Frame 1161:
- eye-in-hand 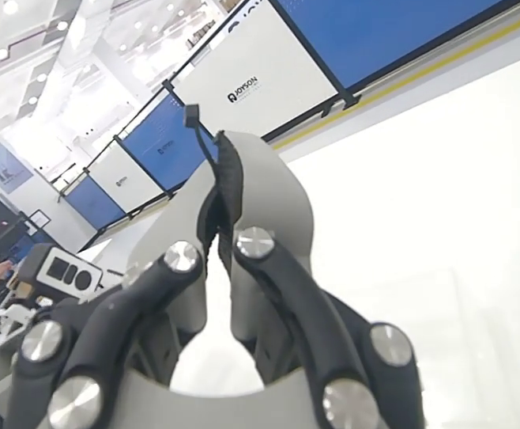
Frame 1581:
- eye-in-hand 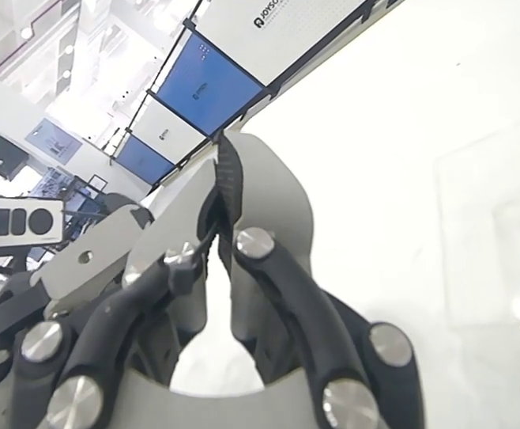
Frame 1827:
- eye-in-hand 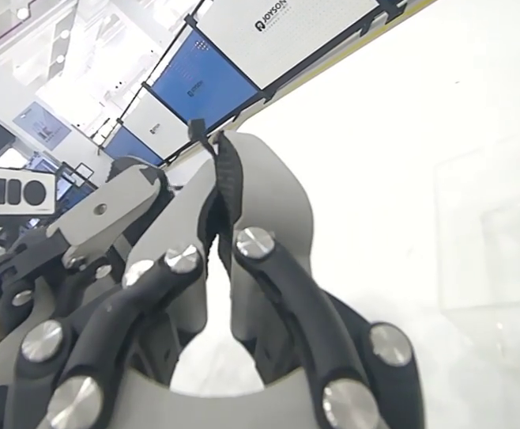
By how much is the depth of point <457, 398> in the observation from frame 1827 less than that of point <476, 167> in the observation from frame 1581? 5 cm
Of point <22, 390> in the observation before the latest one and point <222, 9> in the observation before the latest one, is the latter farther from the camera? yes
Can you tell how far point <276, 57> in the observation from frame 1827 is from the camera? about 276 cm
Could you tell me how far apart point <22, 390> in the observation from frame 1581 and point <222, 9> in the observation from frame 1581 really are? about 297 cm
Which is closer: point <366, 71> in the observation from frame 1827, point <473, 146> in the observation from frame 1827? point <473, 146> in the observation from frame 1827
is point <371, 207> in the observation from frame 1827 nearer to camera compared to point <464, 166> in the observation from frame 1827 no
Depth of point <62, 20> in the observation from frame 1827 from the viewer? about 611 cm
